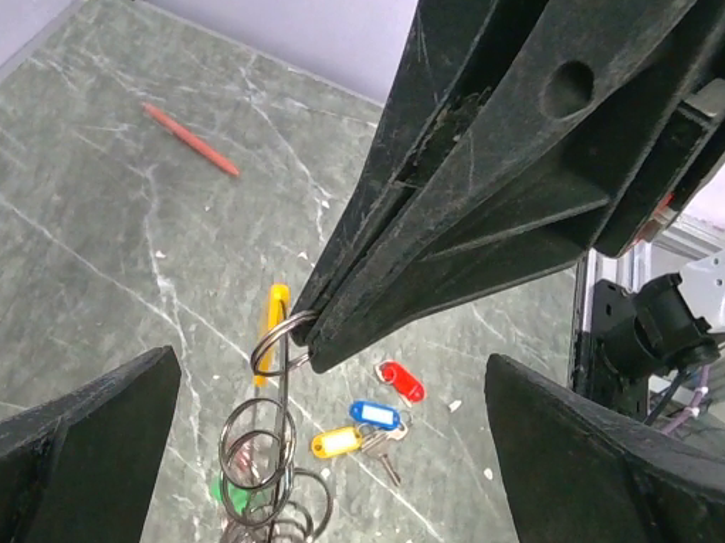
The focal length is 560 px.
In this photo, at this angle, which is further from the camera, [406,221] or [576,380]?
[576,380]

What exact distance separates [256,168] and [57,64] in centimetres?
26.6

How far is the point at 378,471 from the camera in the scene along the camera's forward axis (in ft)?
1.65

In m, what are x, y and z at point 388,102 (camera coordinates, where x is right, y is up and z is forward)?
(0.005, 0.035, 0.118)

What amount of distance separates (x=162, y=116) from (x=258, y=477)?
0.42 meters

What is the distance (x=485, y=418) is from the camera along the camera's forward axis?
56.1 cm

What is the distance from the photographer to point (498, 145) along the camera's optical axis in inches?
4.11

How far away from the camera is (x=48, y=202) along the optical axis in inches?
21.46

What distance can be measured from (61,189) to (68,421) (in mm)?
543

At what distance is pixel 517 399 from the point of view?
129 millimetres

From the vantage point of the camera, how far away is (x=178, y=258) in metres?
0.55

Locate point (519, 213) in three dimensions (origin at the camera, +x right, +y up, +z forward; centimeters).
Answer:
(3.6, 1.3, 13.0)

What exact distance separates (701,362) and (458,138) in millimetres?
517

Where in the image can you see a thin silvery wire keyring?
(268, 359)

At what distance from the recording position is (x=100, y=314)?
0.50 m

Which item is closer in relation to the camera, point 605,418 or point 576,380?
point 605,418

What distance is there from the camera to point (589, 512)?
0.09m

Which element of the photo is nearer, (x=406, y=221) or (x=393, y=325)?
(x=406, y=221)
